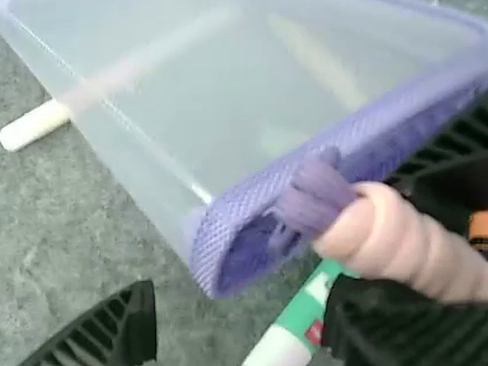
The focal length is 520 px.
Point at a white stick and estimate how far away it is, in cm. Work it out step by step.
Position in the image: (50, 115)
Edges: (1, 143), (65, 107)
Apparent span = √((65 - 1)² + (143 - 107)²) = 73 px
Actual span ≈ 3.2 cm
Distance = focal length × actual span / apparent span = 520 × 3.2 / 73 = 22.8 cm
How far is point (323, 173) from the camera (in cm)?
12.5
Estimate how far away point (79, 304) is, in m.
0.212
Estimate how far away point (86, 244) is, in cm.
22.0
